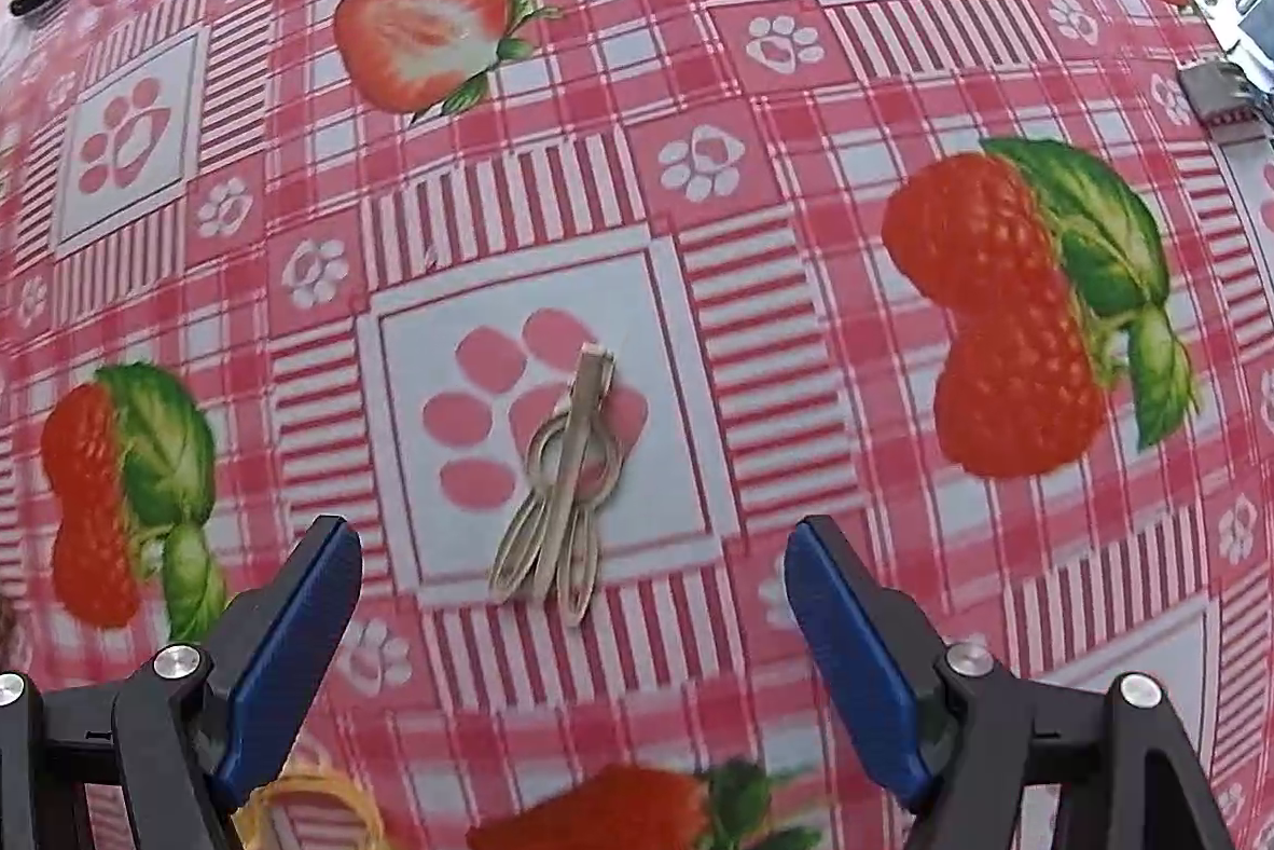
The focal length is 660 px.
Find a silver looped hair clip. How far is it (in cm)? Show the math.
Position in the image: (568, 492)
Endpoints: (535, 602), (613, 354)
Span in the image = √((613 - 535)² + (602 - 354)²) = 260 px
Real span ≈ 5.5 cm
Distance = focal length × real span / span in the image = 660 × 5.5 / 260 = 14.0 cm
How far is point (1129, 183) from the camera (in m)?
0.125
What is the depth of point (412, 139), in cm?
15.9
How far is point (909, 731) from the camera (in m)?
0.061
